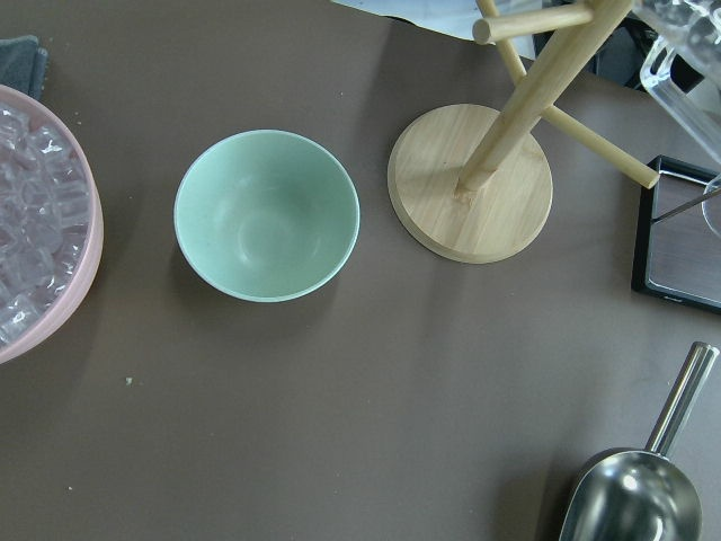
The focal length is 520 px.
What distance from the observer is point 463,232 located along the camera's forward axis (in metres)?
0.446

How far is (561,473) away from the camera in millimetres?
414

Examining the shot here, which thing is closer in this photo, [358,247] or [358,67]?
[358,247]

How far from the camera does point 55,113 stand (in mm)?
443

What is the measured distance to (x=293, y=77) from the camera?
0.478 meters

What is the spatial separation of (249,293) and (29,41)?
0.302 metres

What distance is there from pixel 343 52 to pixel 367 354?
28.3cm

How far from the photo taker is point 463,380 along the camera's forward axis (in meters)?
0.424

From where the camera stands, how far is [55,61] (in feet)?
1.488

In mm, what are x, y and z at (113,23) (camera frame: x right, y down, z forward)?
(-225, -222, 470)

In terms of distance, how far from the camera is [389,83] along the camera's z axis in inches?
19.21

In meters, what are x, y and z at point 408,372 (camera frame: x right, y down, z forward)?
(0.038, 0.084, 0.420)

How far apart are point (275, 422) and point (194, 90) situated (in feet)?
0.966

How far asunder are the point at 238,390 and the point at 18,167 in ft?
0.726

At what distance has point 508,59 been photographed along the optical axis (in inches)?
13.23

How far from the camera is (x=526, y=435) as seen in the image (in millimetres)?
419

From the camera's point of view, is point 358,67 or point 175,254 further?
point 358,67

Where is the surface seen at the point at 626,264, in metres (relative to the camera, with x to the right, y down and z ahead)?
(0.239, -0.004, 0.470)

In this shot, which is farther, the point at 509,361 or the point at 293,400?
the point at 509,361

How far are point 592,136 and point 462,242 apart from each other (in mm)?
150

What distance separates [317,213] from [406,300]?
103 mm
